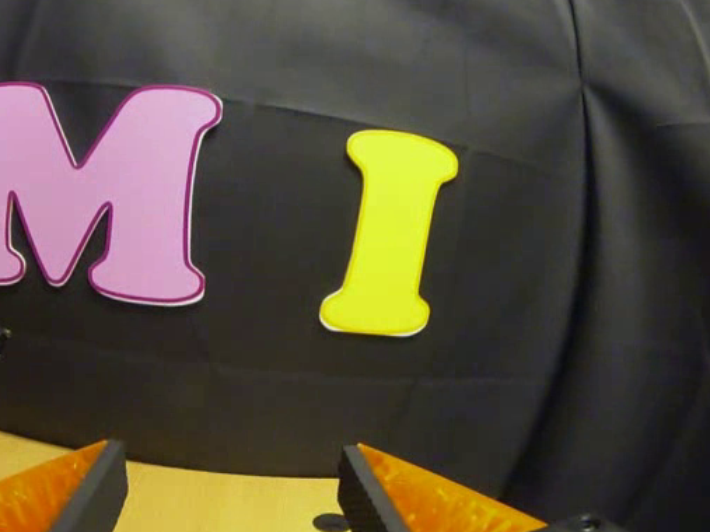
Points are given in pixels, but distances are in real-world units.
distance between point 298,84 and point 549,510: 873 mm
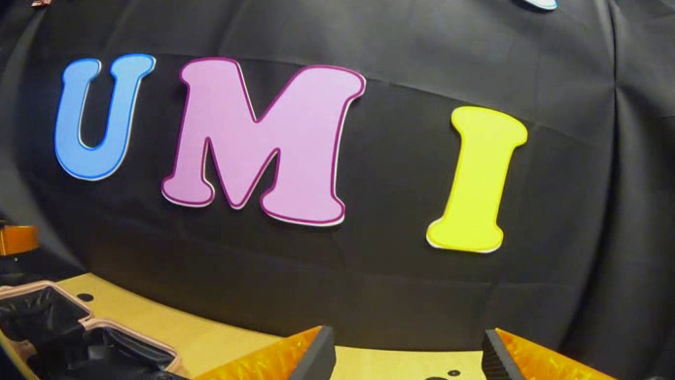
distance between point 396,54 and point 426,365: 718 mm
